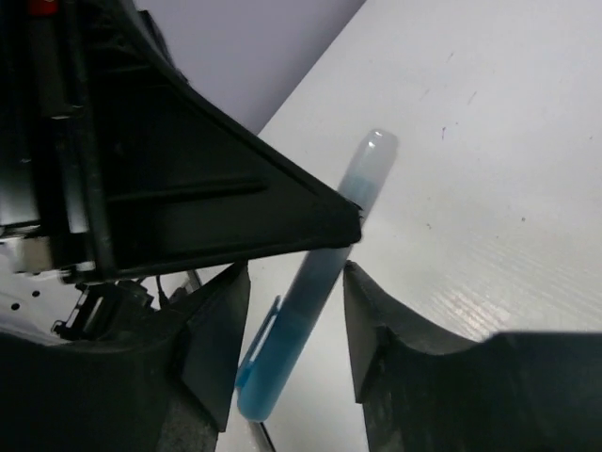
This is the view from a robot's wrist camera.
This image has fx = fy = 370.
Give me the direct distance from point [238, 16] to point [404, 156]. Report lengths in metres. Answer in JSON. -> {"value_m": 0.436}
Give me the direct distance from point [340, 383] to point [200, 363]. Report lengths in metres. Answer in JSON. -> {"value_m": 0.249}
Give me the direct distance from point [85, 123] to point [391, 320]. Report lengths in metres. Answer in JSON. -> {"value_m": 0.098}
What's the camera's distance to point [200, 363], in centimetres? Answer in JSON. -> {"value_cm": 8.8}
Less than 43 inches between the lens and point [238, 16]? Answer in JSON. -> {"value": true}
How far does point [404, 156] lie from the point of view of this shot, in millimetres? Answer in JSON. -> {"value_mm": 401}
